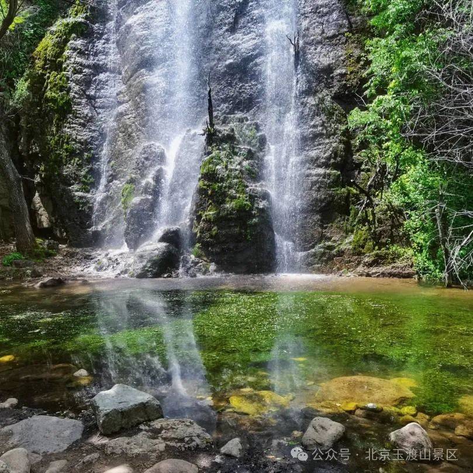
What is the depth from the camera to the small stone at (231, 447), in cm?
236.1
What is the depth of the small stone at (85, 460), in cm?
227.7
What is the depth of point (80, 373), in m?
3.76
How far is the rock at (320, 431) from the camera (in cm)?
244.5
